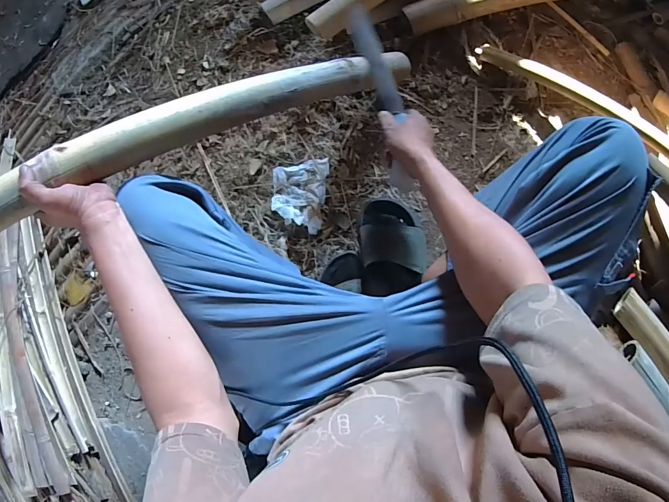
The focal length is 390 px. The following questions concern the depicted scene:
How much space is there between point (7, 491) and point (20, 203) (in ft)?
3.575

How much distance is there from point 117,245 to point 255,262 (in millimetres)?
171

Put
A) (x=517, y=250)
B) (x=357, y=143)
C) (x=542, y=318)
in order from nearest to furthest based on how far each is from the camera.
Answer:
(x=542, y=318) < (x=517, y=250) < (x=357, y=143)

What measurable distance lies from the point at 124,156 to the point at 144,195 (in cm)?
5.8

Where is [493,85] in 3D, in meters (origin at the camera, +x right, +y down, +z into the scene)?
(0.362, -0.385, 0.788)

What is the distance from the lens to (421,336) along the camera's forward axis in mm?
455

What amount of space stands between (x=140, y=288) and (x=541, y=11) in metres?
1.137

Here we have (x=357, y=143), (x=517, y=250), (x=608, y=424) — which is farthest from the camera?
(x=357, y=143)

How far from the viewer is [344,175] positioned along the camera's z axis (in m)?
0.800

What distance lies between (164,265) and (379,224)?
414 millimetres

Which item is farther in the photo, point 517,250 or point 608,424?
point 517,250

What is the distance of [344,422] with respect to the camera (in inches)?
13.63

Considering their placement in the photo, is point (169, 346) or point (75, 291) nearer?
point (169, 346)

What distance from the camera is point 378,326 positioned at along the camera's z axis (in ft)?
1.509

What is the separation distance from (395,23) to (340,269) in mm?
612

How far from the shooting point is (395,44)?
817 millimetres

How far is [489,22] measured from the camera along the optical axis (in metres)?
0.820

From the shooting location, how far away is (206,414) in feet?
1.214

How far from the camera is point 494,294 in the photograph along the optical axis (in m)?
0.367

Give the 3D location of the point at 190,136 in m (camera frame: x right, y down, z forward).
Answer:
(-0.189, -0.158, 0.485)

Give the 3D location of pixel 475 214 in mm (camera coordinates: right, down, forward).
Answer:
(157, -44, 420)

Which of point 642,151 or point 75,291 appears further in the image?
point 75,291

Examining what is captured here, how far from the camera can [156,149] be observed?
1.505 feet
